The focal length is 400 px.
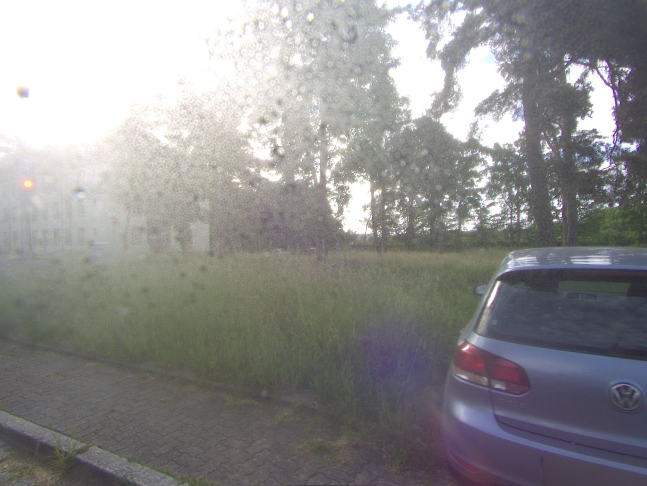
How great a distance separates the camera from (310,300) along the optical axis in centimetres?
449

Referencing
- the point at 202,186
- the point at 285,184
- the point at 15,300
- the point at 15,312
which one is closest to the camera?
the point at 15,312

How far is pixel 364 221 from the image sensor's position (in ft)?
171

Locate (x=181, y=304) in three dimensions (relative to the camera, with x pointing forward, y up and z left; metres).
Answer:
(5.03, -0.75, 1.80)

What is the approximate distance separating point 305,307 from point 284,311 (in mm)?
638

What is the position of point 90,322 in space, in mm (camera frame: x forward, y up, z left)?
(5720, -1096, 3372)

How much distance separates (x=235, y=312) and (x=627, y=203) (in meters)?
6.49

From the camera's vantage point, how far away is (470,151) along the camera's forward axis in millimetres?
6723

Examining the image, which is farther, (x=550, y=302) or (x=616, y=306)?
(x=550, y=302)

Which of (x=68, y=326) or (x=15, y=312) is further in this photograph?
(x=15, y=312)

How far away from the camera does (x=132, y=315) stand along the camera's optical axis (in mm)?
5631

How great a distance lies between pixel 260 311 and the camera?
499cm

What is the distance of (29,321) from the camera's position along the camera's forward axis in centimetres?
648

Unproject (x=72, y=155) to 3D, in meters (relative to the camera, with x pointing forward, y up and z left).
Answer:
(16.72, 3.52, 10.51)

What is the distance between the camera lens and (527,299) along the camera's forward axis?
236cm

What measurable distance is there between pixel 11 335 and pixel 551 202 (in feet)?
41.3

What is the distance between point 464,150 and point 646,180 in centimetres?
271

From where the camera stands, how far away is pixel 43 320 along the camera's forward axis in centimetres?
648

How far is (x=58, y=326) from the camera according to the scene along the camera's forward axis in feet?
19.7

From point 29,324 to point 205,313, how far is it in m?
3.58

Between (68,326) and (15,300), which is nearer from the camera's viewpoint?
(68,326)

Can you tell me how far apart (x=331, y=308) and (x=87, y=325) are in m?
3.76

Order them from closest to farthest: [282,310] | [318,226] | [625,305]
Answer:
[625,305], [282,310], [318,226]
